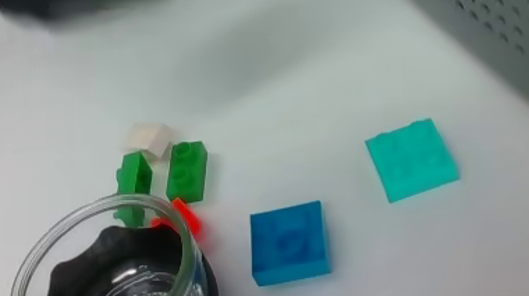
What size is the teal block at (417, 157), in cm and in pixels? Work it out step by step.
Real size: about 3.1 cm
Edges: (377, 172), (445, 147)
Size in pixels = sqrt((445 - 377)^2 + (172 - 147)^2) = 72 px
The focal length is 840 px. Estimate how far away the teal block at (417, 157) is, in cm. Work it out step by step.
Depth = focal length * real size / size in pixels = 840 * 3.1 / 72 = 36.2 cm
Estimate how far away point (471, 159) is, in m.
0.372
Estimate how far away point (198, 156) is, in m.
0.414
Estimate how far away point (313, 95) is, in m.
0.434
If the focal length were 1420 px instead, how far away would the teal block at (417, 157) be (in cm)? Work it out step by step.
Depth = focal length * real size / size in pixels = 1420 * 3.1 / 72 = 61.1 cm
